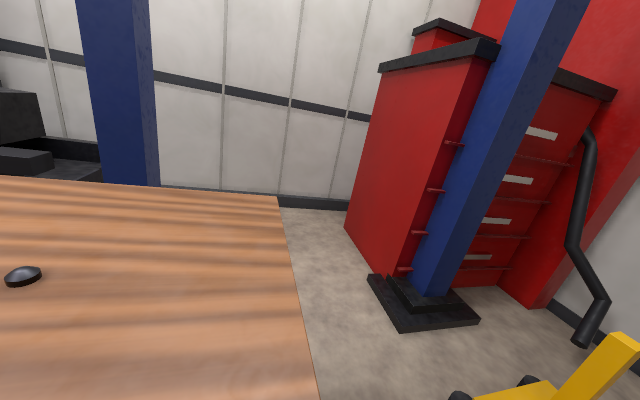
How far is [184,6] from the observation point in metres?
1.79

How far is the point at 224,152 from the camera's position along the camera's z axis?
2.29m

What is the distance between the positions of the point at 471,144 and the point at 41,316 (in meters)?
1.50

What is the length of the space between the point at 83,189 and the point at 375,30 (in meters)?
2.54

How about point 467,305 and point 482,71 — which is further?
point 467,305

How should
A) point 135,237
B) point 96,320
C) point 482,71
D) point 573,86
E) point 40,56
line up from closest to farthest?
point 96,320 < point 135,237 < point 482,71 < point 573,86 < point 40,56

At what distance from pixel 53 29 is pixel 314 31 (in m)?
1.93

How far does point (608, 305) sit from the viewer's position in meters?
1.35

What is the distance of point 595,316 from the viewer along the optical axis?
1331mm

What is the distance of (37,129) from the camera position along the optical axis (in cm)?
150.1

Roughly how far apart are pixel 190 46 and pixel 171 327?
7.688ft

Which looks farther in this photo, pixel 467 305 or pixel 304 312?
pixel 467 305

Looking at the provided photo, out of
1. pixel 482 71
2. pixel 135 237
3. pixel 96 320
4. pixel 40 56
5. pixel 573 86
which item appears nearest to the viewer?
pixel 96 320

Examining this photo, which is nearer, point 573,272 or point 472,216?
point 472,216

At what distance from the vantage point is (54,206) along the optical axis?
0.40m

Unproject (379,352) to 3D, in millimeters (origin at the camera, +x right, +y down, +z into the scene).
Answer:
(306, 783, 1192)

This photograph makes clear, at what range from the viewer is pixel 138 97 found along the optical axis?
40.21 inches

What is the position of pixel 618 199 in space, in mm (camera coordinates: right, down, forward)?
(1863, -3, 1448)

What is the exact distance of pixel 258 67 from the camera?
2.07 metres

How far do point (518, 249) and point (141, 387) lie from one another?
2371mm

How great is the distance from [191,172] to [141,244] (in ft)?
7.21

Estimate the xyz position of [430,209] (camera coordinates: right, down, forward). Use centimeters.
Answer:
(68.0, 5.8, 142.7)

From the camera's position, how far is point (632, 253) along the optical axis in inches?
55.85
